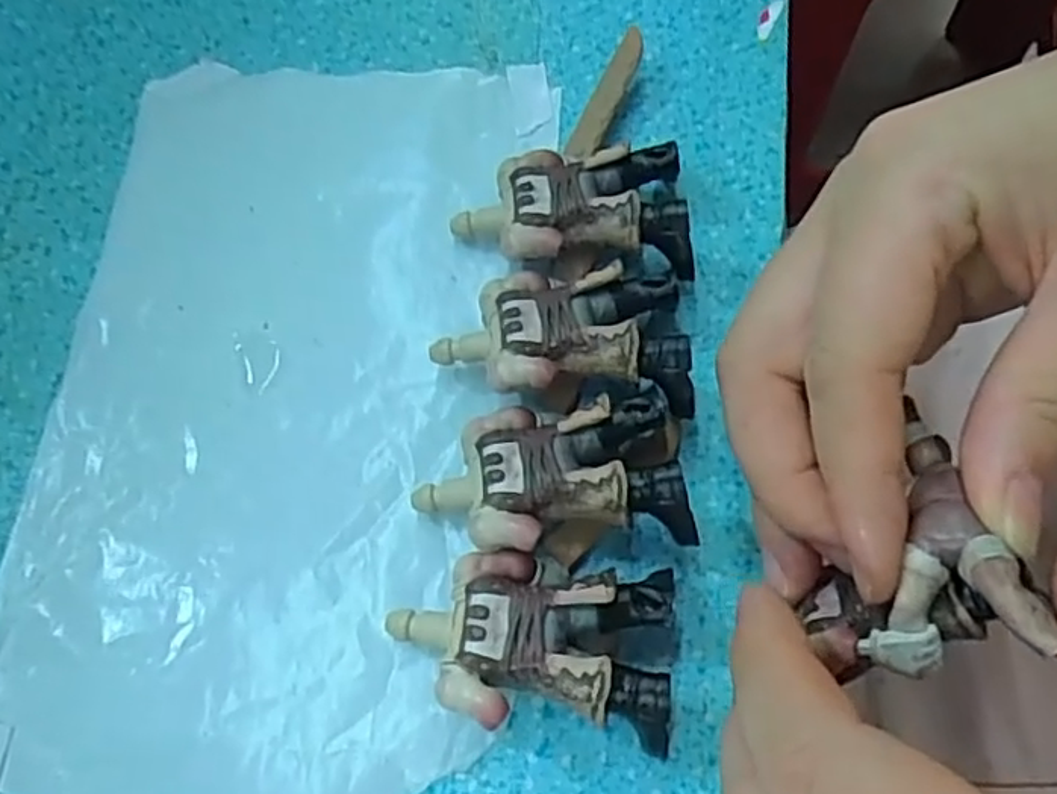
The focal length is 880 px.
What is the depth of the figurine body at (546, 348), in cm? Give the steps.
Opposite edges: (429, 346), (692, 387)
Actual size ≈ 6.4 cm
Size in the image = √((692 − 429)² + (387 − 346)²) = 266 px
Distance from the camera = focal length × actual size ÷ size in the image = 880 × 6.4 ÷ 266 = 21.2 cm
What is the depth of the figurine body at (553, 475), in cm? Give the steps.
Opposite edges: (410, 497), (697, 532)
Actual size ≈ 6.5 cm
Size in the image = √((697 − 410)² + (532 − 497)²) = 289 px
Distance from the camera = focal length × actual size ÷ size in the image = 880 × 6.5 ÷ 289 = 19.8 cm
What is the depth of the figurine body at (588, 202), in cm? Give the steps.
Opposite edges: (451, 229), (688, 209)
Actual size ≈ 6.1 cm
Size in the image = √((688 − 451)² + (229 − 209)²) = 238 px
Distance from the camera = focal length × actual size ÷ size in the image = 880 × 6.1 ÷ 238 = 22.6 cm
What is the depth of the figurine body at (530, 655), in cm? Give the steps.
Opposite edges: (388, 614), (666, 756)
Actual size ≈ 6.6 cm
Size in the image = √((666 − 388)² + (756 − 614)²) = 312 px
Distance from the camera = focal length × actual size ÷ size in the image = 880 × 6.6 ÷ 312 = 18.6 cm
